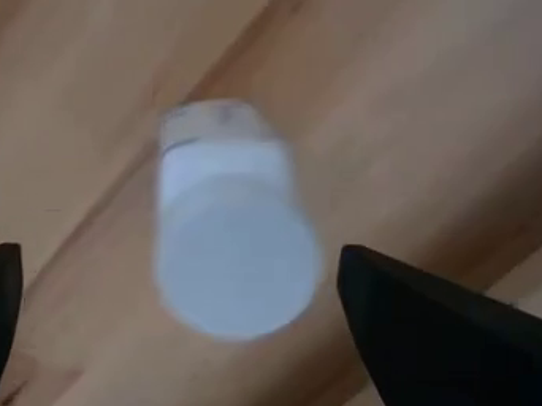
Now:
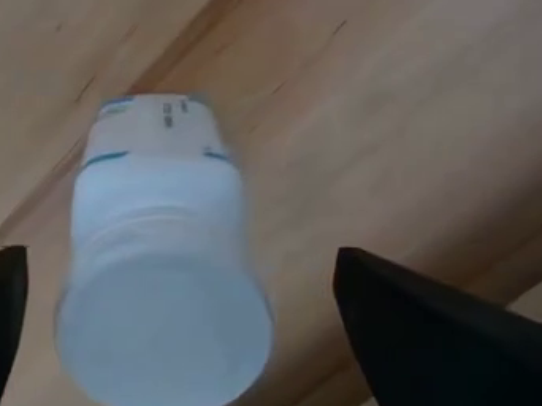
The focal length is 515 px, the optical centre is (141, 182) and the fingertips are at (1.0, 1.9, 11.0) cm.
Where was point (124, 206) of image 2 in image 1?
[200, 177]
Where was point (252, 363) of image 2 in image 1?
[302, 289]
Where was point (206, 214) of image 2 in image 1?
[262, 179]
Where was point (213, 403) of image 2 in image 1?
[273, 323]
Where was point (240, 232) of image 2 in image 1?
[288, 193]
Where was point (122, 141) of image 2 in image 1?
[191, 132]
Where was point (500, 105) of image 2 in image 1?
[495, 99]
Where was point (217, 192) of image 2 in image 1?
[269, 165]
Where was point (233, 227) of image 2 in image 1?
[283, 189]
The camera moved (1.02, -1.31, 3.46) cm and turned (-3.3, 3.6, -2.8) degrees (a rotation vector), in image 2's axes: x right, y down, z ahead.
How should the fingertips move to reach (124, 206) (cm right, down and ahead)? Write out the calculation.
Match in image 1: (200, 177)
Lens distortion: small
Without the rotation = (200, 177) rotated by (3.3, -3.6, 2.8) degrees = (168, 149)
Shift in y = 149 − 206 = -57 px
Pixels from centre = 149 − 182 = -33 px
Depth = (focal length × move down − pixels from centre × move ahead) / shift = (515 × (-1.31) − (-33) × 3.46) / (-57) = (-674.65 − (-114.18)) / (-57) = -560.47 / (-57) = 9.8 cm
Right of the camera = (x − centre x) × depth / focal length = (124 − 141) × 9.8 / 515 = -0.3 cm
Down from the camera = (y − centre y) × depth / focal length = (206 − 182) × 9.8 / 515 = 0.5 cm
Offset = (right, down, depth) − fingertips = (-0.3, 0.5, 9.8) − (1.0, 1.9, 11.0) = (-1.3, -1.4, -1.2) cm
Between the fingers? maybe
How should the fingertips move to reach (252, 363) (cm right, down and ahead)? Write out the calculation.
Match in image 1: (302, 289)
Lens distortion: small
Without the rotation = (302, 289) rotated by (3.3, -3.6, 2.8) degrees = (261, 264)
Shift in y = 264 − 363 = -99 px
Pixels from centre = 264 − 182 = 82 px
Depth = (focal length × move down − pixels from centre × move ahead) / shift = (515 × (-1.31) − 82 × 3.46) / (-99) = (-674.65 − 283.72) / (-99) = -958.37 / (-99) = 9.7 cm
Right of the camera = (x − centre x) × depth / focal length = (252 − 141) × 9.7 / 515 = 2.1 cm
Down from the camera = (y − centre y) × depth / focal length = (363 − 182) × 9.7 / 515 = 3.4 cm
Offset = (right, down, depth) − fingertips = (2.1, 3.4, 9.7) − (1.0, 1.9, 11.0) = (1.1, 1.5, -1.3) cm
Between the fingers? maybe
